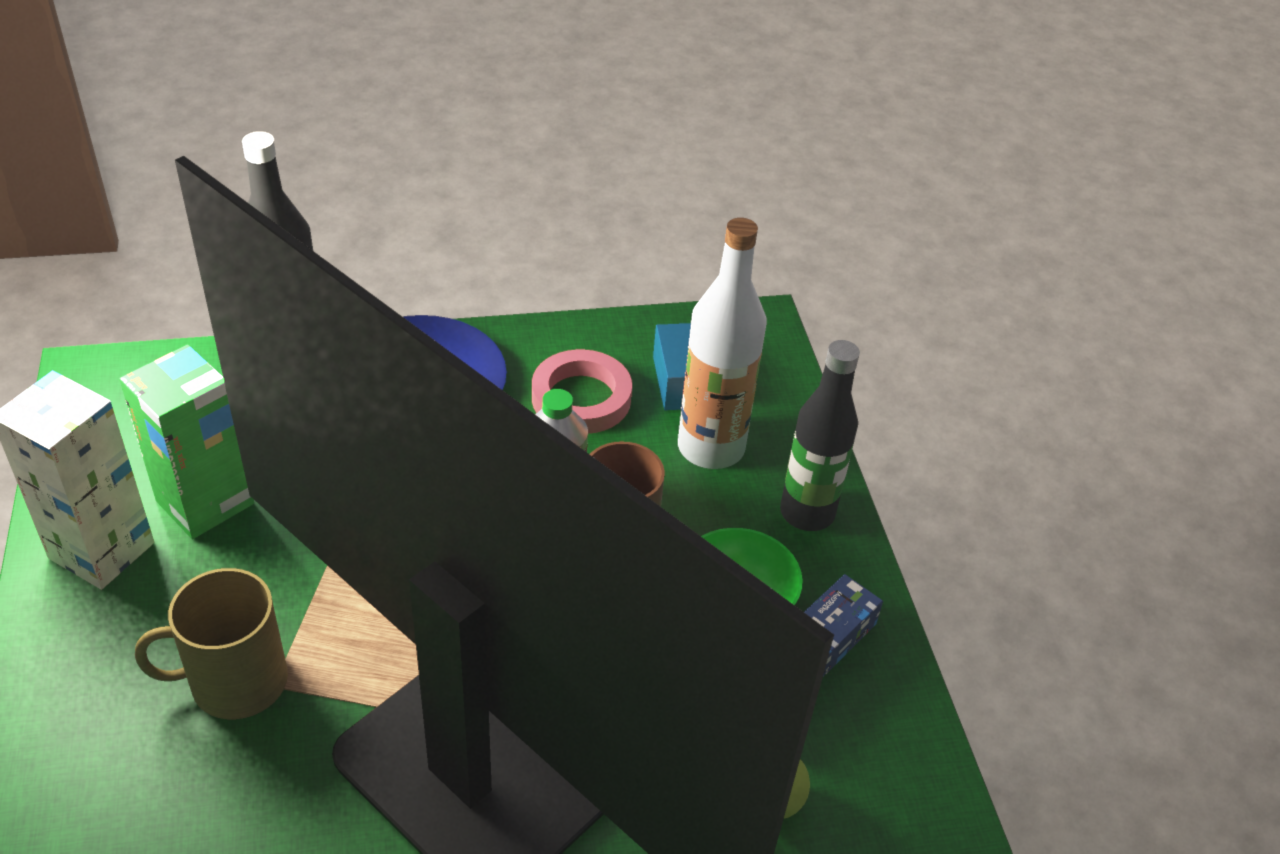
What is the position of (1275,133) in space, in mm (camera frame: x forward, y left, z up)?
(3591, -1702, 786)

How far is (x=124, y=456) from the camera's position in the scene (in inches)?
49.60

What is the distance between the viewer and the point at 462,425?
34.06 inches

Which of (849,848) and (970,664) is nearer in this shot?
(849,848)

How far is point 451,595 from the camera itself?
98.3 centimetres

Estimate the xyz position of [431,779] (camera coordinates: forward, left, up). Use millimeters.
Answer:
(1176, 183, -309)

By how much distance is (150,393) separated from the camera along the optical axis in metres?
1.25

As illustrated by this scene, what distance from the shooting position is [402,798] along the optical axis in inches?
45.72

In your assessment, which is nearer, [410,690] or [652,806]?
[652,806]

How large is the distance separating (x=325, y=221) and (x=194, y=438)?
188.5cm

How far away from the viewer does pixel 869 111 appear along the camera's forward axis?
3.55 meters

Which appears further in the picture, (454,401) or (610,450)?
(610,450)

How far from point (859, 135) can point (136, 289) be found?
5.931 feet

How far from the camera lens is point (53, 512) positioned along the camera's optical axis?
1.25 meters

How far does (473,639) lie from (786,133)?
8.747 feet

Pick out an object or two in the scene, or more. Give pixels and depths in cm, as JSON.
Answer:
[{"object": "bottle", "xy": [822, 444], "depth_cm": 132.5}, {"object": "mug", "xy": [219, 621], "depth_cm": 124.3}]

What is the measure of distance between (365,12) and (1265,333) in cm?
248.4

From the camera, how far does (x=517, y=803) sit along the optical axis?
1164 mm
